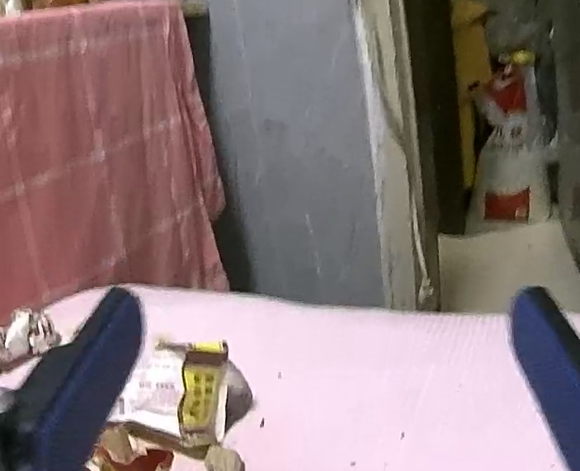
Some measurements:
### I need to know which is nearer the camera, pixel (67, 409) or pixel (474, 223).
pixel (67, 409)

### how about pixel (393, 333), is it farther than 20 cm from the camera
yes

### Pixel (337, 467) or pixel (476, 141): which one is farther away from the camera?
pixel (476, 141)

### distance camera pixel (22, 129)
38.9 cm

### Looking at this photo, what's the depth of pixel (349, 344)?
30.9 cm

